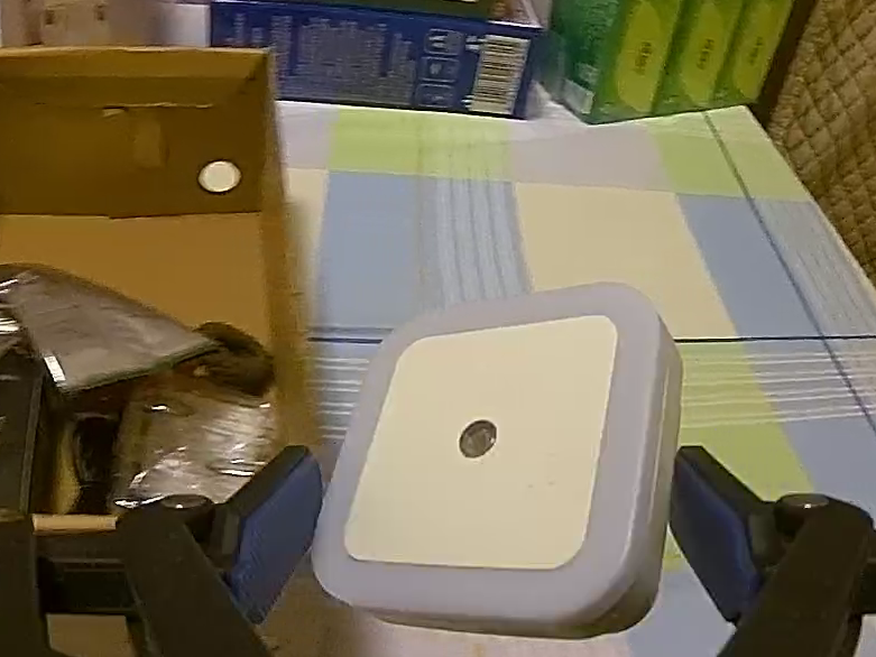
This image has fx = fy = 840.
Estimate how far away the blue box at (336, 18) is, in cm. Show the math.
Physical span: about 27.8 cm
Endpoints: (213, 0), (542, 50)
Apparent span = sqrt((542 - 213)^2 + (50 - 0)^2) = 333 px
Distance = focal length * physical span / apparent span = 840 * 27.8 / 333 = 70.1 cm
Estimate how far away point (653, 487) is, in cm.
12.0
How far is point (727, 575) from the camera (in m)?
0.107
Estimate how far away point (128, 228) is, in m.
0.528
